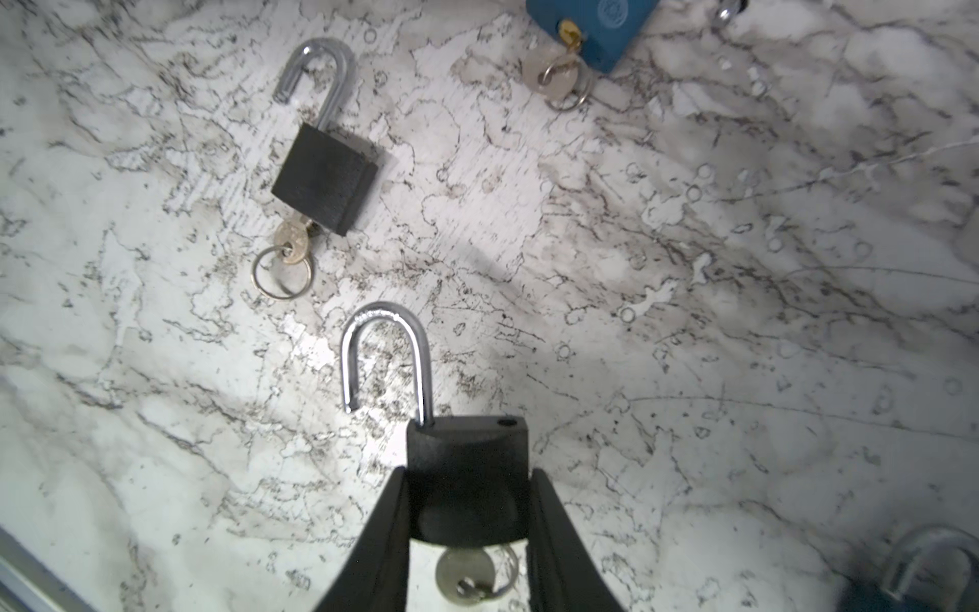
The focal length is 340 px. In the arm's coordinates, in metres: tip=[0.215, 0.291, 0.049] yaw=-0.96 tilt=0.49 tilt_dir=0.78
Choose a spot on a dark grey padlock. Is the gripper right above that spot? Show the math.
Dark grey padlock: pixel (467, 453)
Spot straight below the gripper: (471, 489)
Gap right in the picture ~ 0.000 m
Gap up in the picture ~ 0.014 m
Picture right, in the arm's axes = (cos(yaw), sin(yaw)) = (cos(-0.96), sin(-0.96)) = (0.574, -0.819)
Picture up, in the arm's axes = (-sin(yaw), cos(yaw)) = (0.819, 0.574)
Move = gap right * picture right + gap up * picture up = 0.000 * (0.574, -0.819) + 0.014 * (0.819, 0.574) = (0.011, 0.008) m
New position = tip + move = (0.215, 0.291) + (0.011, 0.008) = (0.226, 0.299) m
Length of the move = sqrt(0.011**2 + 0.008**2) = 0.014 m
Lined up (within 0.02 m)? 0.014 < 0.02, so yes
